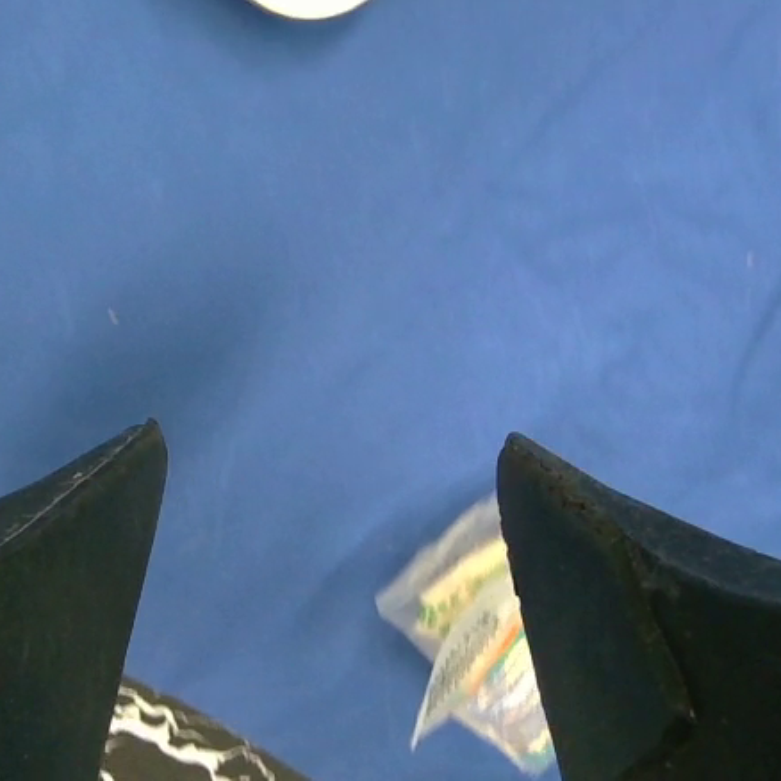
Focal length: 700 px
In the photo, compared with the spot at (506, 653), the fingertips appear higher.
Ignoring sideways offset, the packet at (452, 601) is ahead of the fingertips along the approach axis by 1.0 inches.
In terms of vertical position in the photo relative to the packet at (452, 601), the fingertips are further up.
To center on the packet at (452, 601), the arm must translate right.
